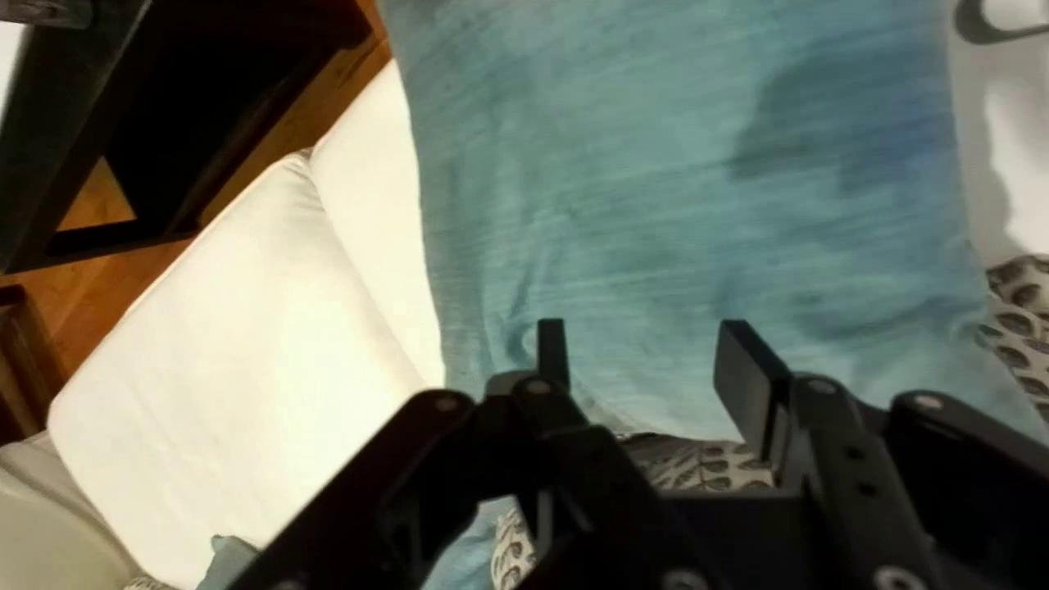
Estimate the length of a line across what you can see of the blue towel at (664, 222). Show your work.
Actual size: about 29.6 cm
Opposite edges: (423, 222), (967, 222)
Size in the image = 967 - 423 = 544 px
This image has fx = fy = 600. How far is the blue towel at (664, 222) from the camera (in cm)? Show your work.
Distance from the camera = focal length * actual size / size in the image = 600 * 29.6 / 544 = 32.6 cm
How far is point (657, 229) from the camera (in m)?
0.304
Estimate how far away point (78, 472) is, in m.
1.033
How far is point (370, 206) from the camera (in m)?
0.609
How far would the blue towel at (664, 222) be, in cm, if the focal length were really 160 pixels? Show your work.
Distance from the camera = focal length * actual size / size in the image = 160 * 29.6 / 544 = 8.7 cm
